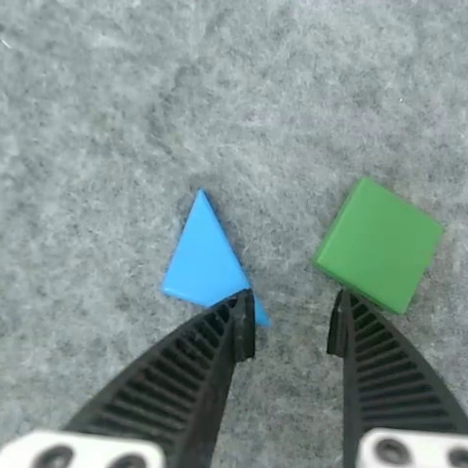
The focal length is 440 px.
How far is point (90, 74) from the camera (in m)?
0.14
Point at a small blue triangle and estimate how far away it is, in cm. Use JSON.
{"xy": [204, 275], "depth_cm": 13.7}
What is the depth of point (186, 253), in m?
0.14
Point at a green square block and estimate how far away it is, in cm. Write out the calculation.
Location: (377, 248)
Edges: (336, 220), (423, 269)
Size in pixels = sqrt((423 - 336)**2 + (269 - 220)**2) = 100 px
Actual size ~ 3.5 cm
Distance = focal length * actual size / size in pixels = 440 * 3.5 / 100 = 15.4 cm
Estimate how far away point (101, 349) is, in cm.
13.4
